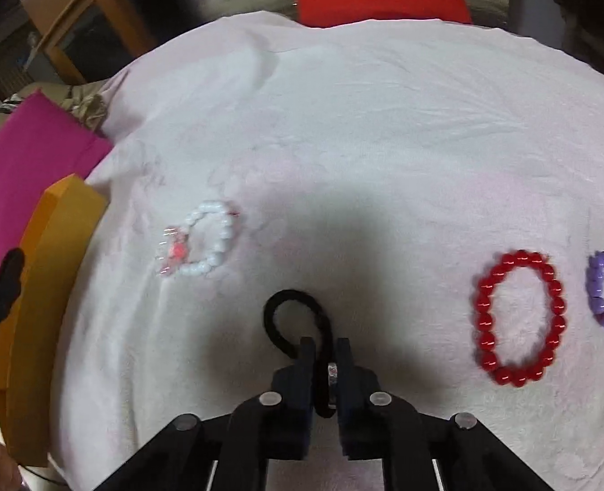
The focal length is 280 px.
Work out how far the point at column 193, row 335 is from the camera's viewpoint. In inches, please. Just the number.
6.2
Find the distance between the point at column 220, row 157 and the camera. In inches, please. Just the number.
9.0
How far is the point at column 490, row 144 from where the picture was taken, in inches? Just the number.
6.0
